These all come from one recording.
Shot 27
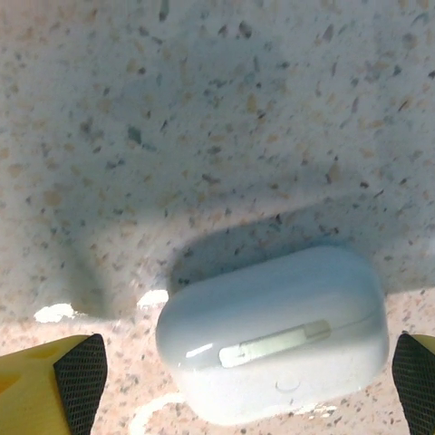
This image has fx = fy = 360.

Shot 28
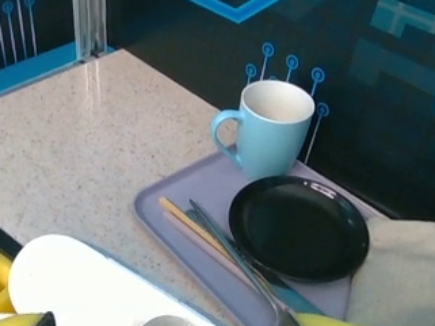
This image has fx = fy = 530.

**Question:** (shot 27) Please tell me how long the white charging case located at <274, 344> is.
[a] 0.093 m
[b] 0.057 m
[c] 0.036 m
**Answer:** [b] 0.057 m

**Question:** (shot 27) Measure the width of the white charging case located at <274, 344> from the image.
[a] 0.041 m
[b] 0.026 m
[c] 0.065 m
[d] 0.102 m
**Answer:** [a] 0.041 m

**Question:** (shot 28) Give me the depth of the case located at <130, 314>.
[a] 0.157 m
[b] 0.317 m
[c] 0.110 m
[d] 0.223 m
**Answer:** [c] 0.110 m

